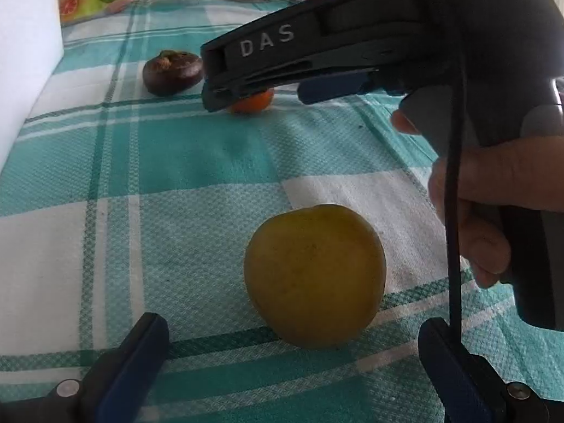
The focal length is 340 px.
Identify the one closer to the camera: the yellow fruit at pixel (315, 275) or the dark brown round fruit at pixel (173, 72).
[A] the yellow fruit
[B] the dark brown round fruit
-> A
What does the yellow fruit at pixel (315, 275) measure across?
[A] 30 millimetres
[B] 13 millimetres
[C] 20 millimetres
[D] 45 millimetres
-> D
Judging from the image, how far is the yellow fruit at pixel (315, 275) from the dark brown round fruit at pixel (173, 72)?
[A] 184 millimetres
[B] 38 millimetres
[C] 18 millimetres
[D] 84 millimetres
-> A
